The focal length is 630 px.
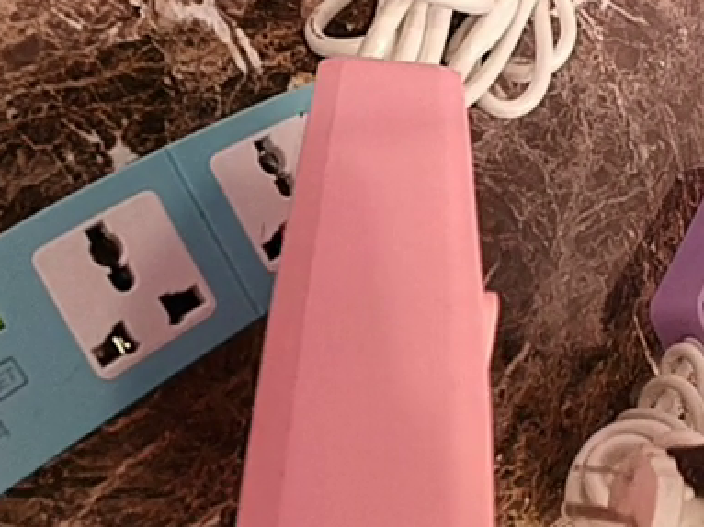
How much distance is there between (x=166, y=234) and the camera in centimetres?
14.4

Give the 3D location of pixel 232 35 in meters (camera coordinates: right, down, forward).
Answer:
(-0.038, -0.075, 0.195)

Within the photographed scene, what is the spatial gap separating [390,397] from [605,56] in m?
0.297

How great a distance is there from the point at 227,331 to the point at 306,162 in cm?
5.9

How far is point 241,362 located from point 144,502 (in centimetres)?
5.0

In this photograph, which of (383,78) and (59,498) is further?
(59,498)

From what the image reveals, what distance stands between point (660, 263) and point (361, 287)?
0.274 metres

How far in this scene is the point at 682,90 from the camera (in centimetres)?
35.4

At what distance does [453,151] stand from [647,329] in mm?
233

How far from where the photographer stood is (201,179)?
15.1 cm

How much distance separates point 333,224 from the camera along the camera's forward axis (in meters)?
0.094

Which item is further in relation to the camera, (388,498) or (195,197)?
(195,197)

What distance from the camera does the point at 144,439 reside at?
0.535ft

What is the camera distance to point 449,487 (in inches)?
2.70

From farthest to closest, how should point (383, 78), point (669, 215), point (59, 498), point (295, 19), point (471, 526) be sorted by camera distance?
point (669, 215), point (295, 19), point (59, 498), point (383, 78), point (471, 526)

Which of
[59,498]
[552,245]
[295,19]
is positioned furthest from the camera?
[552,245]

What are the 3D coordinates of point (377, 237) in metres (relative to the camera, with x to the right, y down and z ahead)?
(0.004, -0.004, 0.093)

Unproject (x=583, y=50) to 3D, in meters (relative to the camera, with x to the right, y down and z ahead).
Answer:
(0.118, -0.111, 0.297)

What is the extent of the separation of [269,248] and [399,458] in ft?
0.311

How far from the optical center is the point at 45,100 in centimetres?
16.1

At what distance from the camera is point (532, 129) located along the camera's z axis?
0.265 m

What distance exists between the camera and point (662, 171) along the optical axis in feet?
1.058

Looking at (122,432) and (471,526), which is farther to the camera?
(122,432)
